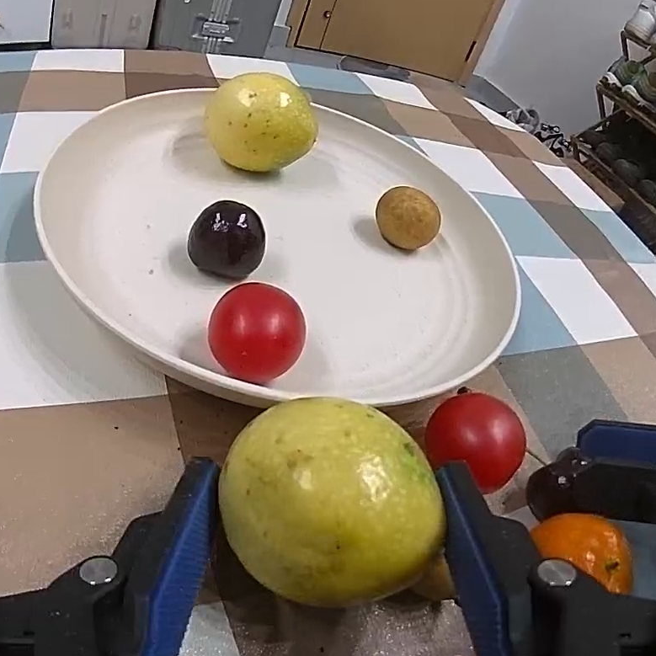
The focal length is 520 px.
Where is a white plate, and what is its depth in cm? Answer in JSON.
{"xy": [399, 328], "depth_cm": 19.9}
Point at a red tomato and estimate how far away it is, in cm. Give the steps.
Pixel: (254, 320)
Opposite edges: (211, 314), (301, 350)
Size in the image = √((301 - 211)² + (350 - 314)²) = 97 px
Actual size ≈ 2.8 cm
Distance from the camera = focal length × actual size / size in the image = 520 × 2.8 / 97 = 15.0 cm
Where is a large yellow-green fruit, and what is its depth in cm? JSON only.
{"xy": [329, 498], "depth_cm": 9.5}
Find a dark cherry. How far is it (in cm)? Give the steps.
Pixel: (226, 240)
Opposite edges: (191, 227), (264, 251)
Size in the image = √((264 - 191)² + (251 - 227)²) = 77 px
Actual size ≈ 2.7 cm
Distance from the camera = focal length × actual size / size in the image = 520 × 2.7 / 77 = 18.2 cm
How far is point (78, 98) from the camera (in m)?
0.257
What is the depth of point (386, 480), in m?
0.099
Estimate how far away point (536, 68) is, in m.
1.875
